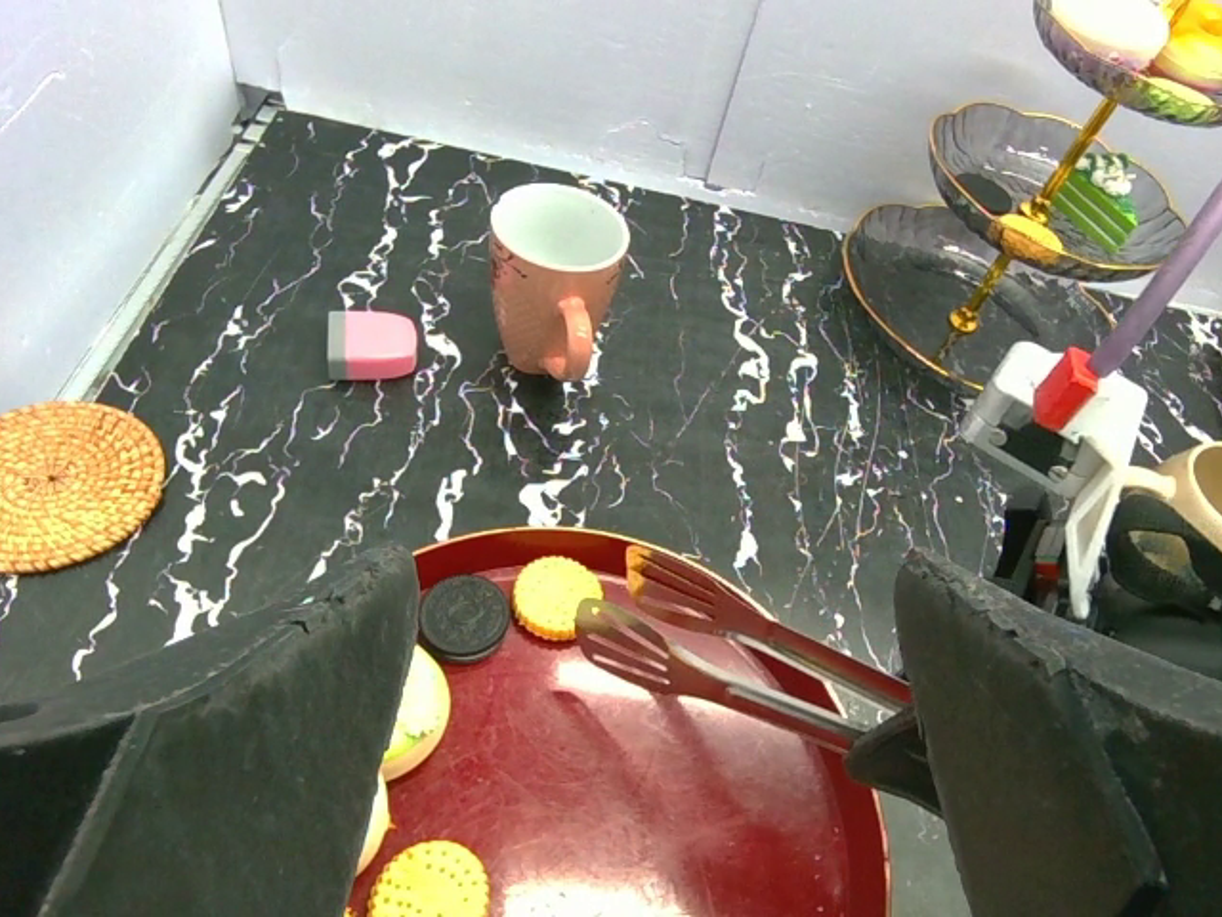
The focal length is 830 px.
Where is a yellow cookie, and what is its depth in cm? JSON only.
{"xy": [554, 583], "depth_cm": 43.8}
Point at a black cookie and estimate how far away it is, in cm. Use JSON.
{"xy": [464, 612], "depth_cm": 41.7}
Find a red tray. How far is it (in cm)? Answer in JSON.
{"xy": [638, 807], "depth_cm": 39.0}
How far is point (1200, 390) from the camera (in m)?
0.717
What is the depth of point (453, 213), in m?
0.633
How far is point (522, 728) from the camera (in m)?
0.399
